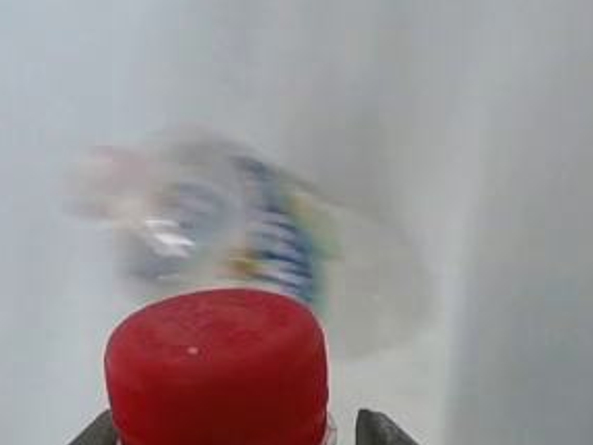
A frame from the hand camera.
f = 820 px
(1) Give an estimate of the distance between the spot at (479,275) and the spot at (319,19). In inches, please. Tell me briefly.
Solution: Somewhere around 8.5 inches.
(2) Next, the distance between the spot at (560,310) and the spot at (342,73). In inches, please. Answer in a sentence.
Solution: It's about 8.2 inches.
(3) how far behind the spot at (591,202), depth-wise, is the spot at (342,73) (inches)? Answer in a sentence.
Solution: The spot at (342,73) is farther by 5.0 inches.
(4) If I'm looking through this camera, how far away is the spot at (184,431) (inches)? Answer in a sentence.
Solution: It's about 4.3 inches away.
(5) The spot at (589,416) is how far from the camera (inches)? Answer in a sentence.
Solution: The spot at (589,416) sits about 13.8 inches away.
(6) Is it the case that the spot at (319,19) lies farther from the camera than the spot at (560,310)? Answer yes or no.
Solution: Yes.
(7) Distance between the spot at (591,202) and the spot at (589,416) please
In inches, please. Tell me briefly.
Solution: Somewhere around 3.9 inches.
